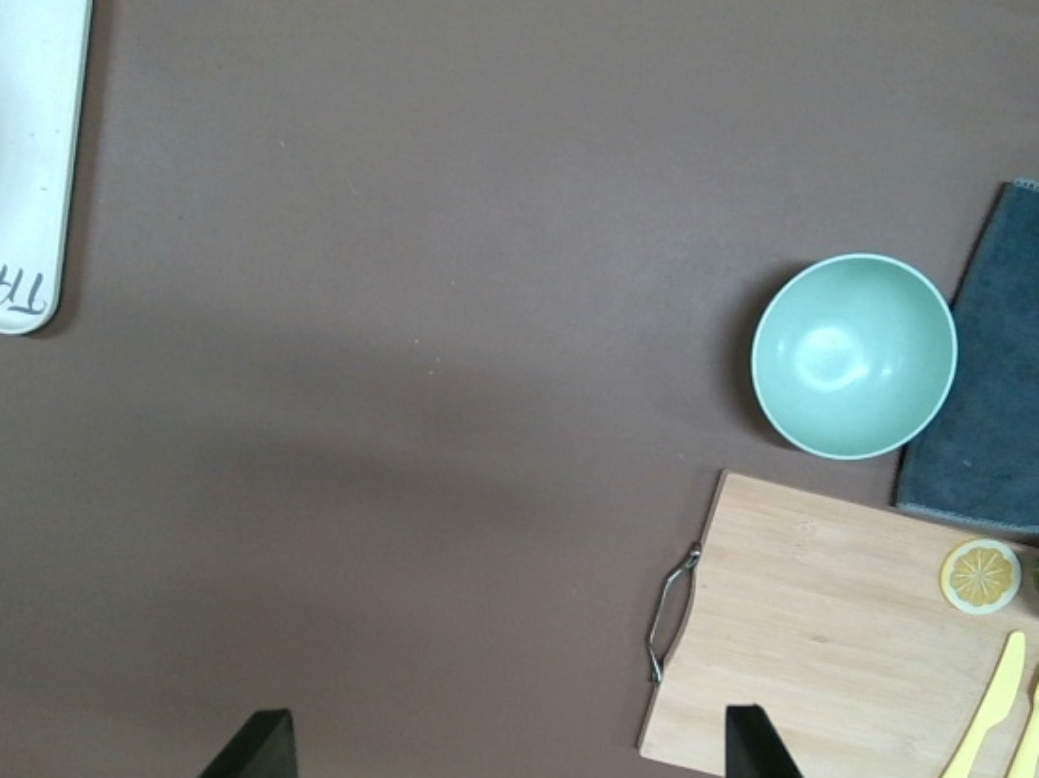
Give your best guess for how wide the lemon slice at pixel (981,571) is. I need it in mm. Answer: 59
